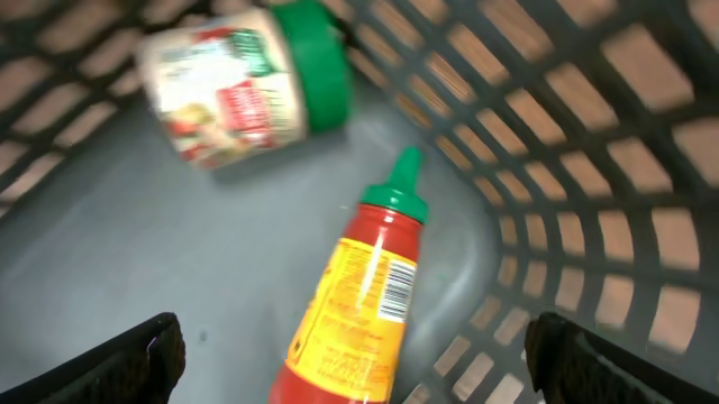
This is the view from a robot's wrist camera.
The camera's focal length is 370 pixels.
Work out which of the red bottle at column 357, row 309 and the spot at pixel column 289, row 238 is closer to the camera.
the red bottle at column 357, row 309
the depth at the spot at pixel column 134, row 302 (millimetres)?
200 mm
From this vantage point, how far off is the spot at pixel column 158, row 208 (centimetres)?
20.3 cm
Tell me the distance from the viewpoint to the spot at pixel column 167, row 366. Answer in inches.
3.4 in
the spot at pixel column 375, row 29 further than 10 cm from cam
yep
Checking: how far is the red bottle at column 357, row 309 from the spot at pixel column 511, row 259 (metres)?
0.104 m
